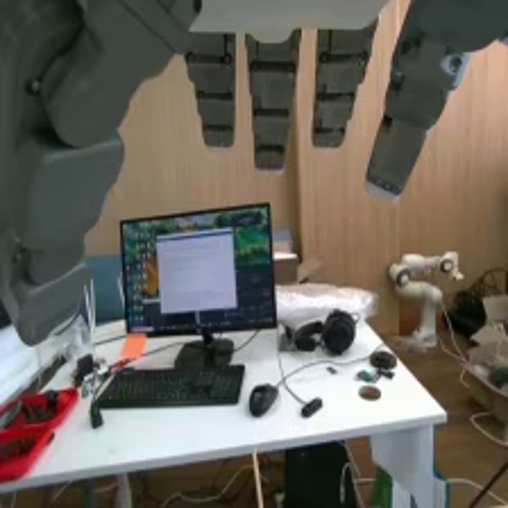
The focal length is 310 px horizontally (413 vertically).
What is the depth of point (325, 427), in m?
0.759
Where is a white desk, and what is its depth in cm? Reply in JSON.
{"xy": [295, 425], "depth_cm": 77.7}
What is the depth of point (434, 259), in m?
2.549
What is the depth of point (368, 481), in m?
1.551
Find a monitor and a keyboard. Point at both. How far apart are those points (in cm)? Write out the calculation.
Monitor: pixel (198, 273), depth ≈ 108.6 cm
Keyboard: pixel (171, 386), depth ≈ 95.4 cm
Difference in the image plane ≈ 26.4 cm
Depth difference = 108.6 − 95.4 = 13.2 cm
Straight-line distance = √(difference in the image plane² + depth difference²) = √(26.4² + 13.2²) = 29.5 cm
